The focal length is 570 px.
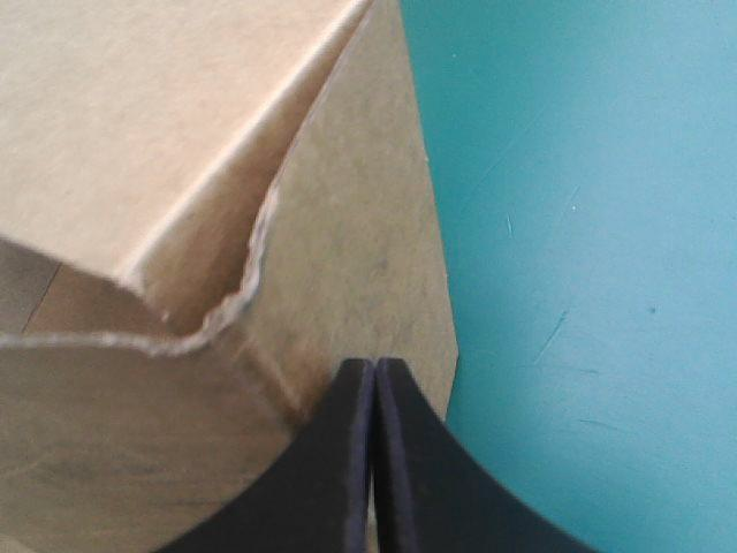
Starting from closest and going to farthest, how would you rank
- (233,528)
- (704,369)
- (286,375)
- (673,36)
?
(233,528), (286,375), (704,369), (673,36)

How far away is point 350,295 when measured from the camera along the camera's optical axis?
0.129 metres

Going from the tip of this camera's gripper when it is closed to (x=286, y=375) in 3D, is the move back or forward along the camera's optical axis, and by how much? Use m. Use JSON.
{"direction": "back", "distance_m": 0.023}

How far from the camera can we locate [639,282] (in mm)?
252

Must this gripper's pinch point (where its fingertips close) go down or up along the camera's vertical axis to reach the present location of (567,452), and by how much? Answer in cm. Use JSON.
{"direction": "down", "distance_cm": 5.2}

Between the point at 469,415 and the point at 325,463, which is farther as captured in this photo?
the point at 469,415

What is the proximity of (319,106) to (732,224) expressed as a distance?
0.218m

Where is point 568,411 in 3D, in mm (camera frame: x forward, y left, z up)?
(243, -85, -69)

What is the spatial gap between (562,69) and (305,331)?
0.819 ft

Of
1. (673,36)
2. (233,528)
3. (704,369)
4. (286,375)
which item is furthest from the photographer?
(673,36)

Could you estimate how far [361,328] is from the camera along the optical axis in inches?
5.36

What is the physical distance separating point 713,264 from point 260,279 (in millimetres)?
225

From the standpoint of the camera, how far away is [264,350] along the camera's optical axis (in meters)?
0.093

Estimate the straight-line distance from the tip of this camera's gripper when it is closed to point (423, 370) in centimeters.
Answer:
8.0

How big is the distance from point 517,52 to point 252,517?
0.299m

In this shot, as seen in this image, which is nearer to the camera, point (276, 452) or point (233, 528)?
point (233, 528)

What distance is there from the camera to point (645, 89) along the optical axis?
281 millimetres

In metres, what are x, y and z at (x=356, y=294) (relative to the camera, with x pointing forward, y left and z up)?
(0.132, 0.003, -0.010)

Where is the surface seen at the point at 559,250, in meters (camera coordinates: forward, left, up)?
(0.268, -0.090, 0.000)

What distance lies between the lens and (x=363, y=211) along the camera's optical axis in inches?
5.23

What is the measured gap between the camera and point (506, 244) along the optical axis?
277 mm

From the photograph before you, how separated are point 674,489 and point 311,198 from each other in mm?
201

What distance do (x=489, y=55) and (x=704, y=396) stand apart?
200 millimetres

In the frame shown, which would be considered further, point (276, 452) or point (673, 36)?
point (673, 36)

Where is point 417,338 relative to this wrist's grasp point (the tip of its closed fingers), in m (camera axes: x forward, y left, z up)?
(0.066, -0.015, 0.003)

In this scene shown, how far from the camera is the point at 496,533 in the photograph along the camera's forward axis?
0.063 meters

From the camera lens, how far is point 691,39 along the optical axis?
11.04 inches
